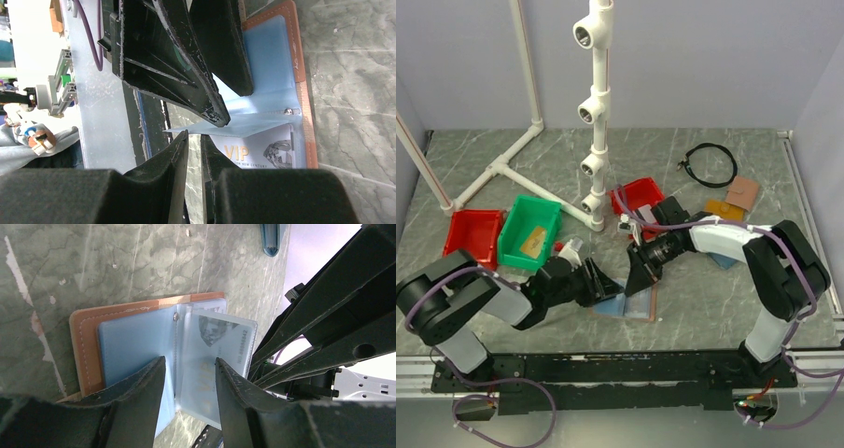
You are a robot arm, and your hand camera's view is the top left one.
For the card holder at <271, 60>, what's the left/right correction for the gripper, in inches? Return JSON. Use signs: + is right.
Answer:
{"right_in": 2.4}
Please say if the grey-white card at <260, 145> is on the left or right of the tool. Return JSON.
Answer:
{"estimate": "right"}
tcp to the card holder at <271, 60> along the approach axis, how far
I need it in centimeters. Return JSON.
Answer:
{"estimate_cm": 5.1}
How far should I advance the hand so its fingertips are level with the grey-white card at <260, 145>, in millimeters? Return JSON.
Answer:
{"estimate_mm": 8}
